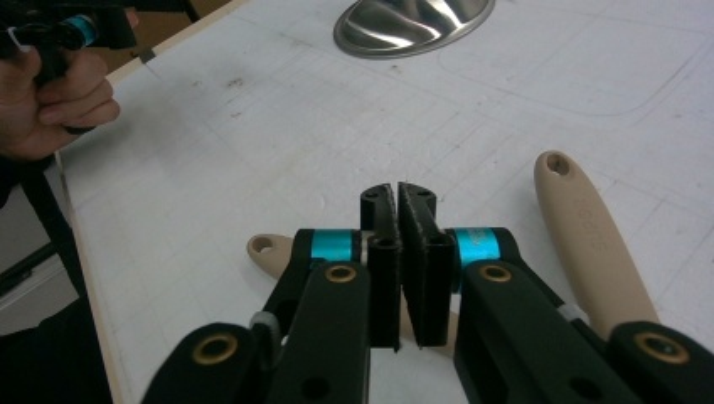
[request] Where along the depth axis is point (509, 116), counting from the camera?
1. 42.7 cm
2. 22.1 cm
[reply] 2
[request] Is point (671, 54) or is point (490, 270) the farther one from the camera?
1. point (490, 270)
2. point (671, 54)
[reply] 2
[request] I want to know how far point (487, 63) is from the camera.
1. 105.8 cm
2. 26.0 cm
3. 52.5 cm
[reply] 2
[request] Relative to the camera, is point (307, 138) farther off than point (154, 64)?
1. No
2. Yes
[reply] 1
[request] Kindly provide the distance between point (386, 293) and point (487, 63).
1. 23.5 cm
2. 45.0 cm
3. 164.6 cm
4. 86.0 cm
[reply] 1
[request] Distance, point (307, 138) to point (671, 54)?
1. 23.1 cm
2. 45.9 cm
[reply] 1
